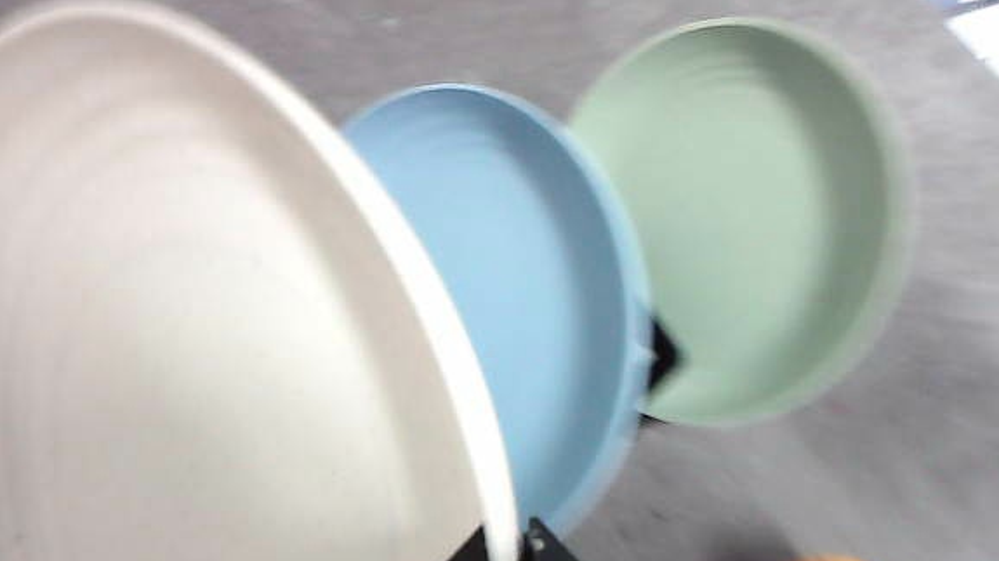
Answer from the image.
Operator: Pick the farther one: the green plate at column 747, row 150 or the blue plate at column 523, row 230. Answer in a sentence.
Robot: Given the green plate at column 747, row 150 and the blue plate at column 523, row 230, the farther one from the lens is the green plate.
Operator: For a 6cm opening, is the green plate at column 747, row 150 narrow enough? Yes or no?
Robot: No
